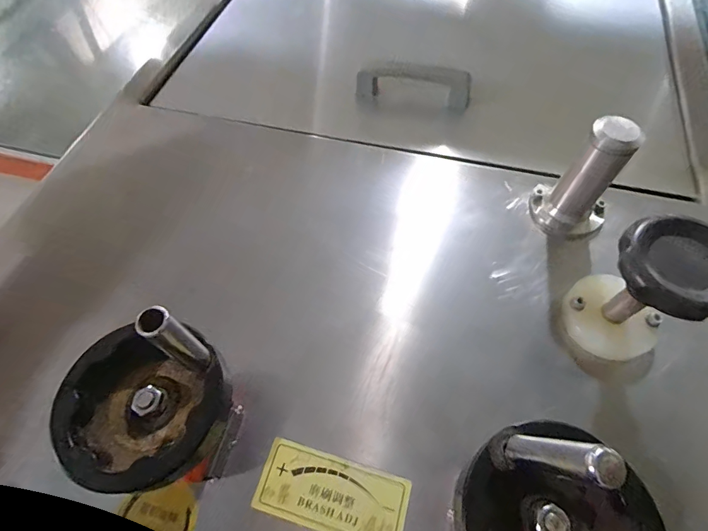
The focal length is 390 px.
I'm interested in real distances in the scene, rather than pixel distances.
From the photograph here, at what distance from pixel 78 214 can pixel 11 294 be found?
0.370ft

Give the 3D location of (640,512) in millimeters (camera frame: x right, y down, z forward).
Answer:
(147, 127, 202)

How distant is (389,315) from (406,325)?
0.099ft

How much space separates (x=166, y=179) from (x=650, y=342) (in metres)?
0.570

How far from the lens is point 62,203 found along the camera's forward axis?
455 mm

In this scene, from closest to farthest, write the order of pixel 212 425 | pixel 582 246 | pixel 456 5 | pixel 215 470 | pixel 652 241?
1. pixel 212 425
2. pixel 652 241
3. pixel 215 470
4. pixel 582 246
5. pixel 456 5

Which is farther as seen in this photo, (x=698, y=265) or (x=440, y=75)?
(x=440, y=75)

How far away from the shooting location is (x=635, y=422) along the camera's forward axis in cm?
30.9

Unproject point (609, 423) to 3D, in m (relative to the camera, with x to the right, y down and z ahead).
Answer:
(0.202, 0.125, 0.311)

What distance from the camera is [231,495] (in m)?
0.293

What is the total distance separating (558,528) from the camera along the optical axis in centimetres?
20.0

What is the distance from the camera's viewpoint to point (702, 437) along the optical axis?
21.76 inches

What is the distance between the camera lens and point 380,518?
0.280m

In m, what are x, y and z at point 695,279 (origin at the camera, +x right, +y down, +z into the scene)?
(0.222, 0.009, 0.255)

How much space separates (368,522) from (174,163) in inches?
19.09

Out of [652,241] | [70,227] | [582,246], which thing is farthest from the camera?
[70,227]

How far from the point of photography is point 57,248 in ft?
1.515

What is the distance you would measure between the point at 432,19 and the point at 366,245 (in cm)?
44.6

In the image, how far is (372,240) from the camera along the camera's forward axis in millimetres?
604

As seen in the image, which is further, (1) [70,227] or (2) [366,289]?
(2) [366,289]

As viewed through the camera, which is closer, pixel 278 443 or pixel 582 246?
pixel 278 443

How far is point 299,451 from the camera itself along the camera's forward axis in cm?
30.4

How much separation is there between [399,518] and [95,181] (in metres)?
0.491
